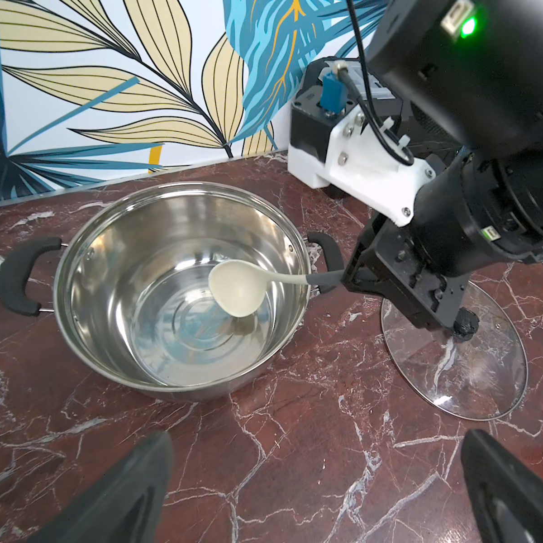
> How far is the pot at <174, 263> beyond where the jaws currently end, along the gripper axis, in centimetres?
around 32.8 cm
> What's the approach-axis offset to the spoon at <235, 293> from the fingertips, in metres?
around 0.285 m
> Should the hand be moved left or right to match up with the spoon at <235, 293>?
left
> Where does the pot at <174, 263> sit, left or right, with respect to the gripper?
left
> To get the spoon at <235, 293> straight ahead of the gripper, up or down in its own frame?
down
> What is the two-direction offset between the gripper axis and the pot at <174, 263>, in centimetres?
left 20.0 cm / down 9.9 cm
